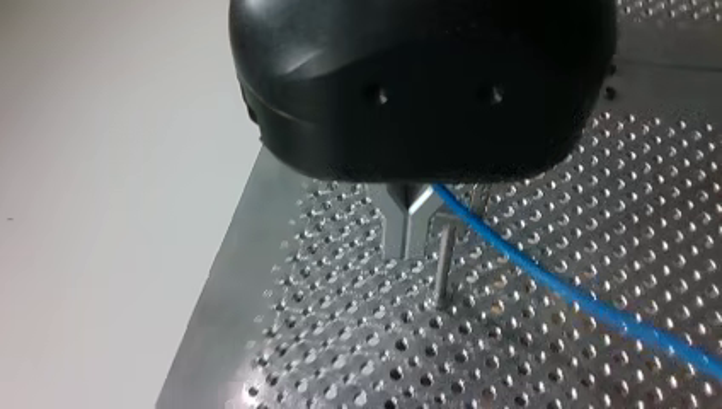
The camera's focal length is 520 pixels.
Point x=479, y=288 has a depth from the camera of 36.8 cm.
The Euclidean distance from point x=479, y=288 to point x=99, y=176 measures 33.3 cm.
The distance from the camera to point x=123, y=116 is 48.7 cm.
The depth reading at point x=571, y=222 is 38.8 cm.
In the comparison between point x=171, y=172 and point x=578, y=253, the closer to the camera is point x=578, y=253.
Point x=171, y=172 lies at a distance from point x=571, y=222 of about 33.1 cm.
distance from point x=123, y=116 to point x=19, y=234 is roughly 13.8 cm
